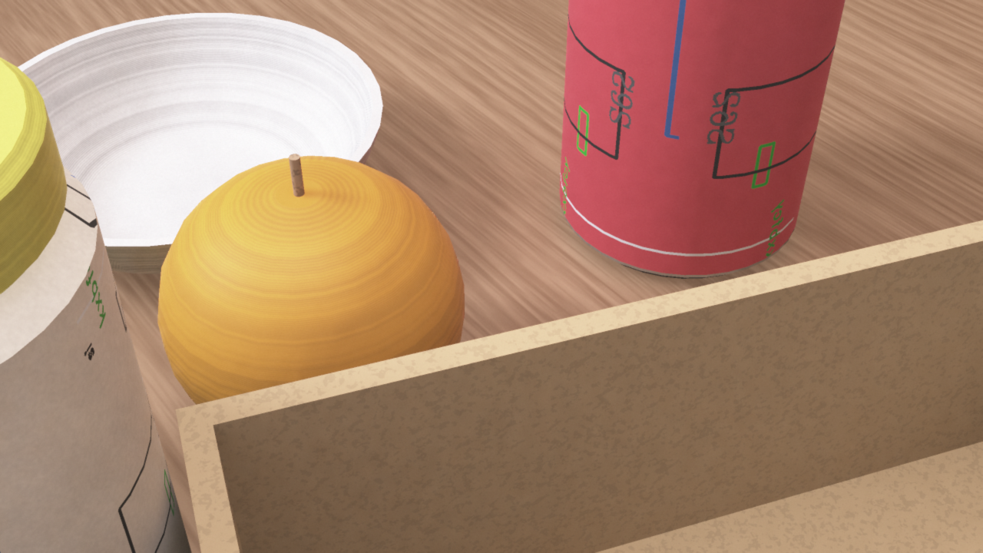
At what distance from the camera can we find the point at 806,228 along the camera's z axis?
0.366 meters

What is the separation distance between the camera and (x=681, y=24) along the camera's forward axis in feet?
0.953

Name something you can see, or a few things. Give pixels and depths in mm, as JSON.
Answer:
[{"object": "bowl", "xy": [195, 114], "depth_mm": 400}]

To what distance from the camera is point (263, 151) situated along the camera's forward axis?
0.390 meters

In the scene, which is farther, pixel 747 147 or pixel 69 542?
pixel 747 147

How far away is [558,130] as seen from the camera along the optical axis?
407mm

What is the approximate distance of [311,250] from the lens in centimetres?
25.7

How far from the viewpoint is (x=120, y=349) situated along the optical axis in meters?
0.169

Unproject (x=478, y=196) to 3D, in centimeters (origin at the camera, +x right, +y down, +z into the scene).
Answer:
(-0.4, -2.6, 37.9)

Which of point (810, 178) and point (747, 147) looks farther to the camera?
point (810, 178)

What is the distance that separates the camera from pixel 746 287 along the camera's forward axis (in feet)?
0.766

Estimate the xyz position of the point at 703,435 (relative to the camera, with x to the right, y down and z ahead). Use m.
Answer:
(0.046, 0.035, 0.257)

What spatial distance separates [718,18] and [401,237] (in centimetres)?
9.5

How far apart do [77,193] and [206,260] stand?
9.6cm

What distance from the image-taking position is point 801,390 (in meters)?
0.258

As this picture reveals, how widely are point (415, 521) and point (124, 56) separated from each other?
224 millimetres

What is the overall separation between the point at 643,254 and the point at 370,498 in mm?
137

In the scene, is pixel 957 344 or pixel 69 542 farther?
pixel 957 344
